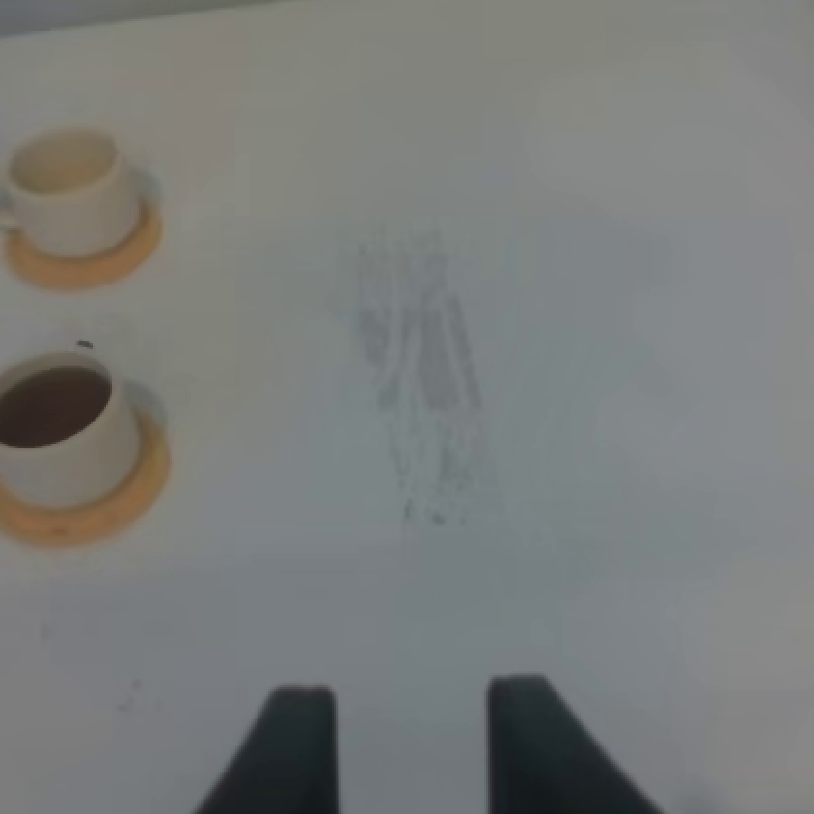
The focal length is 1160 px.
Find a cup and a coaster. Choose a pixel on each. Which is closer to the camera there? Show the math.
Cup: pixel (64, 189), depth ~ 52.1 cm
Coaster: pixel (99, 519), depth ~ 42.2 cm
Comparison: 42.2 < 52.1
Answer: coaster
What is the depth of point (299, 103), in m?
0.597
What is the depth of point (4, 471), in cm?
40.6
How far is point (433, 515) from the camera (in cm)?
41.6
